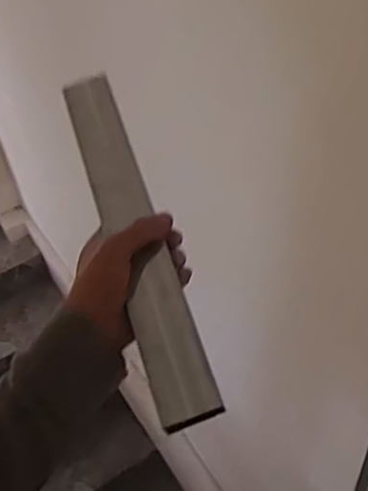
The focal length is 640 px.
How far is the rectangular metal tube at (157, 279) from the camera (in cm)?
56.8
